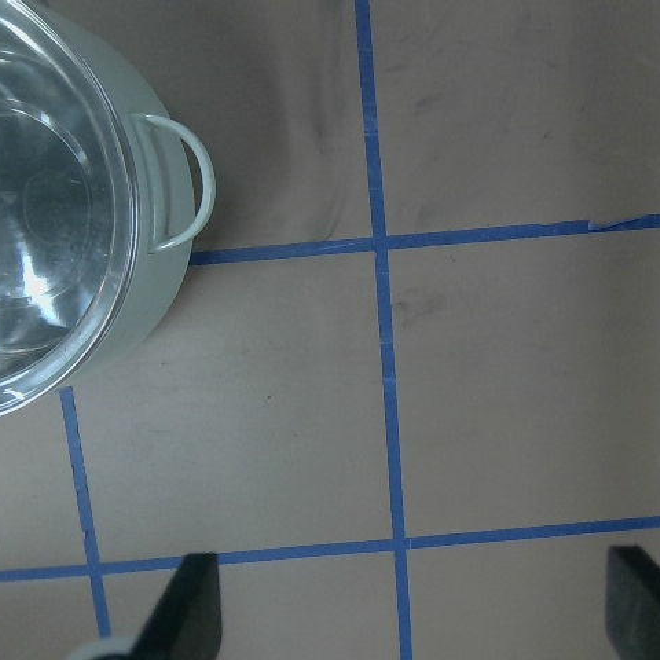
Prompt: What lateral offset separates the lid @ 25,206 from the gripper's fingertips?
Response: 22.9cm left.

Prompt: In the wrist image, what vertical offset does the lid @ 25,206 have from the end effector's pointing axis?
Response: 11.4cm up.

Prompt: Would the hand remain short of the lid @ 25,206 following a 40cm forward move along its axis? Reply YES or NO.
Response: NO.

